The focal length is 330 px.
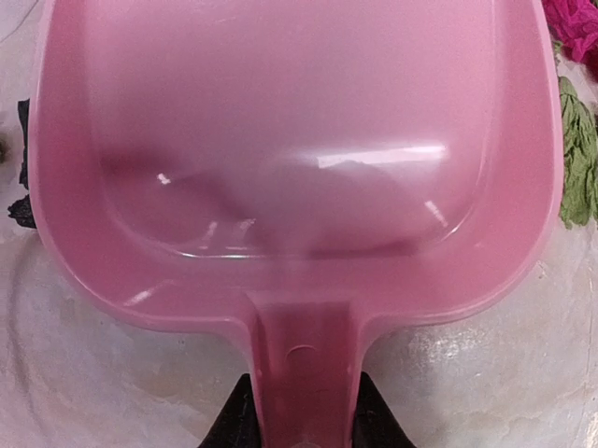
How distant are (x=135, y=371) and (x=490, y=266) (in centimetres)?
12.2

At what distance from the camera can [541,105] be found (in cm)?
7.7

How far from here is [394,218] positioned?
0.321 feet

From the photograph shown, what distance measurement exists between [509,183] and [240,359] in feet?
0.339

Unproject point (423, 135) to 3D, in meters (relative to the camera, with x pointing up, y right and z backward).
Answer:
(0.028, 0.038, -0.095)

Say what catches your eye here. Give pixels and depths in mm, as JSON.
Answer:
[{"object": "green scrap", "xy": [577, 154], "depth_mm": 93}]

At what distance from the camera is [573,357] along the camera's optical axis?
3.90 inches

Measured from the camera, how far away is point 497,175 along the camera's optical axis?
9.4 cm

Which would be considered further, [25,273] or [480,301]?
[25,273]

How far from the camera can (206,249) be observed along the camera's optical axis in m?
0.100

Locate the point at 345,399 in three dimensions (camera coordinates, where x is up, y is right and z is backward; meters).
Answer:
(-0.044, 0.011, -0.075)

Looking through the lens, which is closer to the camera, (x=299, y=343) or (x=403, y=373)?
(x=299, y=343)

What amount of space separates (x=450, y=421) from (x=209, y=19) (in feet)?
0.539

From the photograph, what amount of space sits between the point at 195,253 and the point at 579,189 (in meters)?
0.143

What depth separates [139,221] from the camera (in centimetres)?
9.9

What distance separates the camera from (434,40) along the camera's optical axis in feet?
0.299

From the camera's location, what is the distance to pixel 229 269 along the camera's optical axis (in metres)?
0.097
